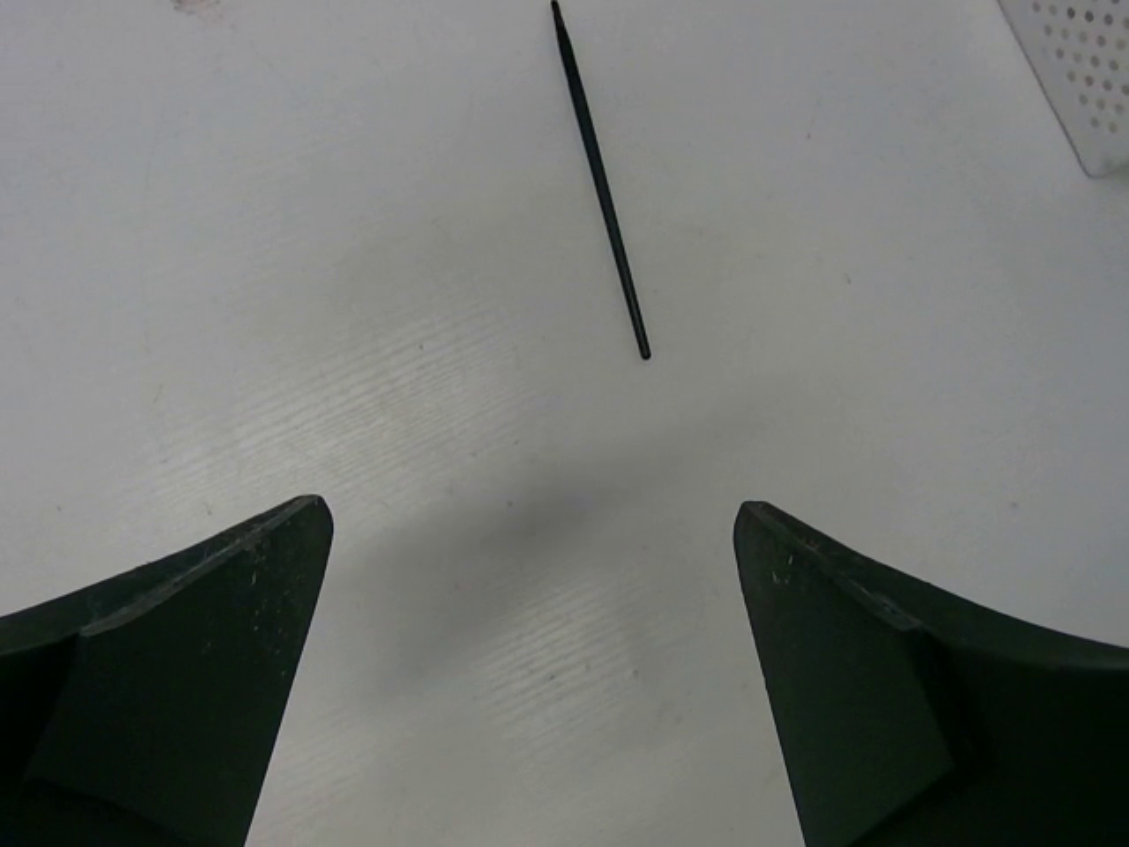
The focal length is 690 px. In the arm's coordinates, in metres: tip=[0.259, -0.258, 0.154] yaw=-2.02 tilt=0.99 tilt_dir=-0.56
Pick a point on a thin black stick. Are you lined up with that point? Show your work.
Thin black stick: at (561, 34)
Spot straight below the gripper: (488, 508)
Gap right in the picture ≈ 0.028 m
Gap up in the picture ≈ 0.204 m
Picture right, in the arm's axes = (cos(yaw), sin(yaw)) = (cos(-2.02), sin(-2.02)) = (-0.434, -0.901)
Picture up, in the arm's axes = (-sin(yaw), cos(yaw)) = (0.901, -0.434)
Move = gap right × picture right + gap up × picture up = 0.028 × (-0.434, -0.901) + 0.204 × (0.901, -0.434) = (0.172, -0.114) m
New position = tip + move = (0.259, -0.258) + (0.172, -0.114) = (0.431, -0.372) m
Distance to move = √(0.172² + (-0.114)²) = 0.206 m
Lined up (within 0.02 m)? 0.206 ≥ 0.02, so no
